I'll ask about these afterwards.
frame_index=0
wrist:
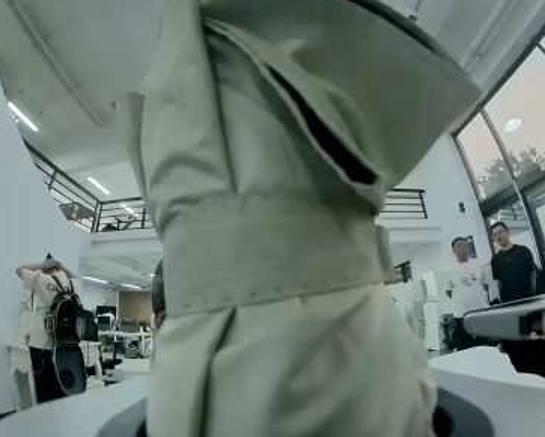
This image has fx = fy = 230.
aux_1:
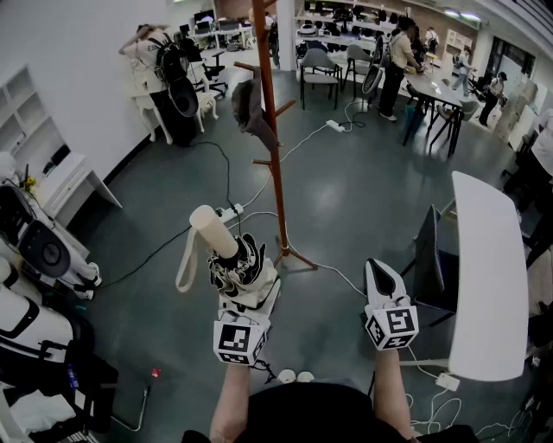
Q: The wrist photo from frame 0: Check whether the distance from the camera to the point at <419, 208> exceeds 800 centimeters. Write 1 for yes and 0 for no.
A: 0
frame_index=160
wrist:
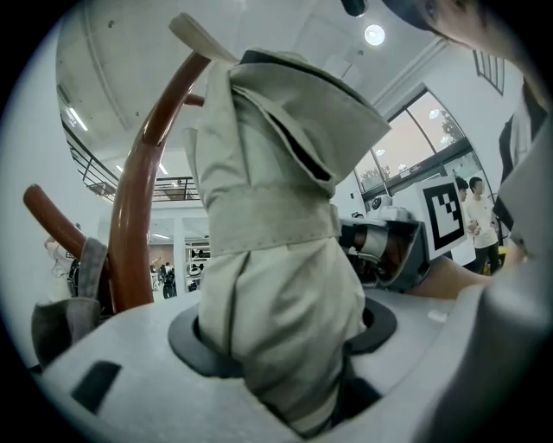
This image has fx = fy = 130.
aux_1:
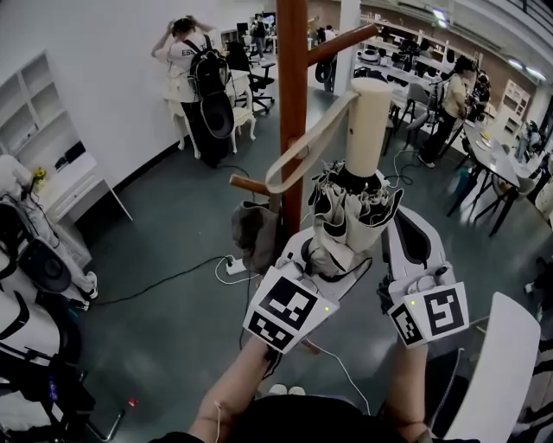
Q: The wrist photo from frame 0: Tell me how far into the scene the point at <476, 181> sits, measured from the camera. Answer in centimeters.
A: 365
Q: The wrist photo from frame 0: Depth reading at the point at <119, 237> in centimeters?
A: 399
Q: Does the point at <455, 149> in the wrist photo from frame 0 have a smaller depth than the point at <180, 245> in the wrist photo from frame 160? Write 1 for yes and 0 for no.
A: 0
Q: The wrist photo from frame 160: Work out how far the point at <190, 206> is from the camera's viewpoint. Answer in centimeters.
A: 290
